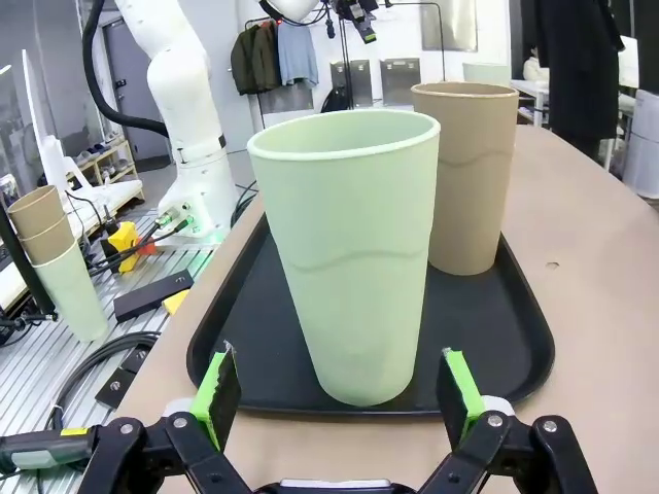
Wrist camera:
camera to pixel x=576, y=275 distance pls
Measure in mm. 300 millimeters
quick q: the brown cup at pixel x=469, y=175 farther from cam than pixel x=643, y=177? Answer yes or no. No
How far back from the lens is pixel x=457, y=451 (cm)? 7.9 centimeters
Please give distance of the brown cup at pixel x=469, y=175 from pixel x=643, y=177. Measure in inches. 118.9 inches
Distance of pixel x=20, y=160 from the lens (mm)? 2251 millimeters
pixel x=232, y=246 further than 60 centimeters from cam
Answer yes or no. No
